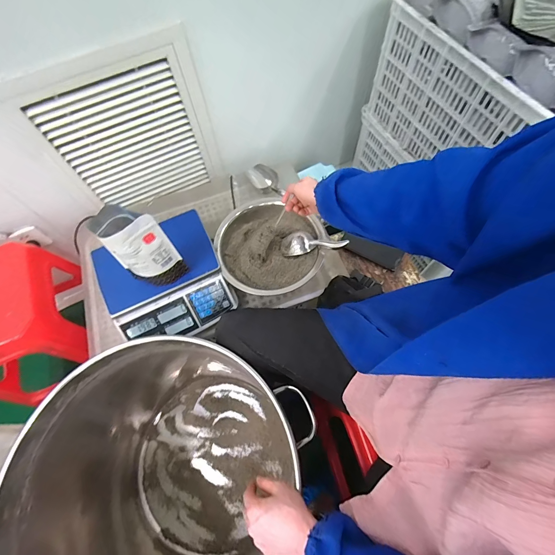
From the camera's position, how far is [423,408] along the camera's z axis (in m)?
0.38

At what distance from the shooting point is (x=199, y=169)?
1046mm

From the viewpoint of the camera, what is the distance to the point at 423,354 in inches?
11.65

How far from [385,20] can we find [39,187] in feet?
3.48

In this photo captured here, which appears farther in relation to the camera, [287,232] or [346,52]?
[346,52]

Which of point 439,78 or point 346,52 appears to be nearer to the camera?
point 439,78

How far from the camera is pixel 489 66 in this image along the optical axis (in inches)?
25.93

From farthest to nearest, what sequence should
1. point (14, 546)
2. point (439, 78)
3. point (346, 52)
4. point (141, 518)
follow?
point (346, 52)
point (141, 518)
point (439, 78)
point (14, 546)

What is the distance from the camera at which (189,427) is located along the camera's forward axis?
39.59 inches

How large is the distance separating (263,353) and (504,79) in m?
0.76

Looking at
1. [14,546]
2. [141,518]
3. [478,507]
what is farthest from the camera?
[141,518]

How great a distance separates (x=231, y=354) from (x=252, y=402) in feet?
1.66

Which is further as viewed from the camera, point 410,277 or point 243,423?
point 243,423

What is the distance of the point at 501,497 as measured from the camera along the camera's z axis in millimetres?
242

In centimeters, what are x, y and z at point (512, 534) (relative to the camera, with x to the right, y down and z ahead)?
(17.8, 19.4, 23.0)

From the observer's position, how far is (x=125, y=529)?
860mm

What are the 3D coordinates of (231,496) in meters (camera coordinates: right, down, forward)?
(-0.139, 0.658, 0.916)

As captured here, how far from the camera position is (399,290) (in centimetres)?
60.6

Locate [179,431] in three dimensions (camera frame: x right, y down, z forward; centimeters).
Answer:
(-32.3, 50.8, 100.1)

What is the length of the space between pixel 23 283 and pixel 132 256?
16.02 inches

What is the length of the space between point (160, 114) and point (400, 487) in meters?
0.99

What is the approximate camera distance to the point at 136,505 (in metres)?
0.91

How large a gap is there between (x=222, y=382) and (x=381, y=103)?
1073mm
